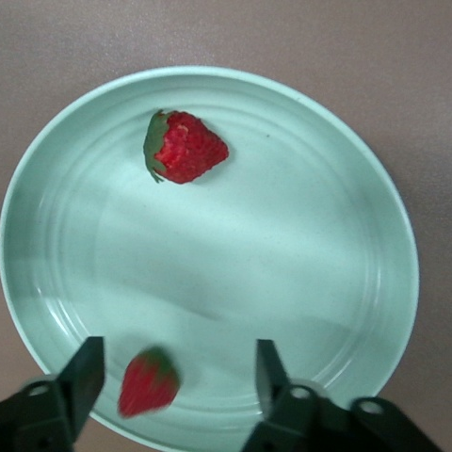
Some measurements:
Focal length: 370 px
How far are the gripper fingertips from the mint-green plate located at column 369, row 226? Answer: 10.6 centimetres
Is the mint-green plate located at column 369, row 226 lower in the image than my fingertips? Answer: no
